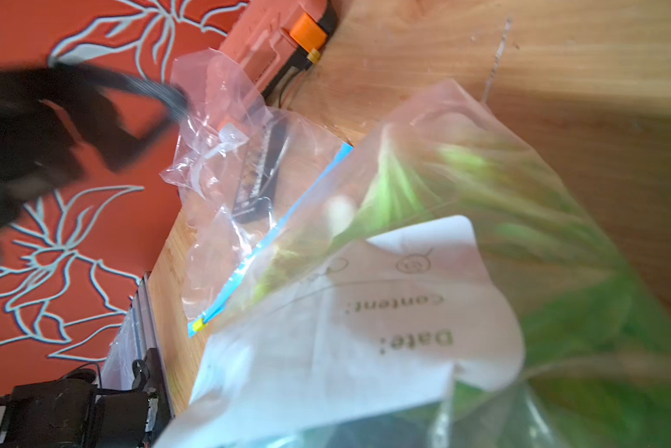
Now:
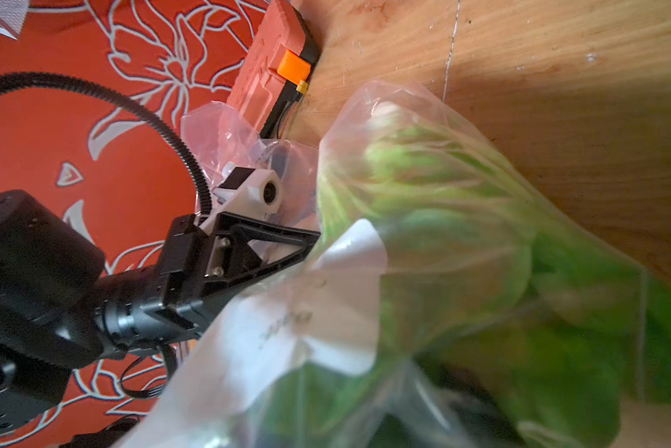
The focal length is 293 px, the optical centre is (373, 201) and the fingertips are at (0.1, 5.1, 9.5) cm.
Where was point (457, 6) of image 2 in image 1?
[506, 26]
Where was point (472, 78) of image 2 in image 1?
[512, 107]
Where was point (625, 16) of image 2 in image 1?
out of view
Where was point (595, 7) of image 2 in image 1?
[649, 76]
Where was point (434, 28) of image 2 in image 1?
[476, 41]
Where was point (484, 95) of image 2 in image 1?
[523, 128]
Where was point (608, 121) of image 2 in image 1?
[645, 189]
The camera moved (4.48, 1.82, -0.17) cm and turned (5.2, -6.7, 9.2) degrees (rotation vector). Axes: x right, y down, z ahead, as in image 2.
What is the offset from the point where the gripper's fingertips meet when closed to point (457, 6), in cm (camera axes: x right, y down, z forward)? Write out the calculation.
Same point in image 1: (506, 26)
Lens distortion: small
Without the rotation = (506, 26) rotated by (-5.2, 6.7, -9.2) degrees = (513, 31)
Shift in x = 513 - 457 = 56 px
Pixels from centre = 513 - 373 = 140 px
Depth = (focal length * move right - pixels from centre * move ahead) / shift = (293 * 4.48 - 140 * (-0.17)) / 56 = (1312.64 - (-23.8)) / 56 = 1336.44 / 56 = 23.9 cm
Right of the camera ≈ 6.9 cm
Down from the camera ≈ -14.9 cm
Offset = (right, down, depth) - fingertips = (6.9, -14.9, 23.9) - (0.1, 5.1, 9.5) = (6.8, -20.0, 14.4) cm
If I closed now, would that point be between the fingertips? no
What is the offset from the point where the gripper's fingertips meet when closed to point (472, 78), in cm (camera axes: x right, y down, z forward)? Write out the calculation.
Same point in image 1: (512, 107)
Lens distortion: small
Without the rotation = (512, 107) rotated by (-5.2, 6.7, -9.2) degrees = (536, 106)
Shift in x = 536 - 472 = 64 px
Pixels from centre = 536 - 373 = 163 px
Depth = (focal length * move right - pixels from centre * move ahead) / shift = (293 * 4.48 - 163 * (-0.17)) / 64 = (1312.64 - (-27.71)) / 64 = 1340.35 / 64 = 20.9 cm
Right of the camera ≈ 7.1 cm
Down from the camera ≈ -8.2 cm
Offset = (right, down, depth) - fingertips = (7.1, -8.2, 20.9) - (0.1, 5.1, 9.5) = (7.0, -13.3, 11.4) cm
If I closed now, would that point be between the fingertips? no
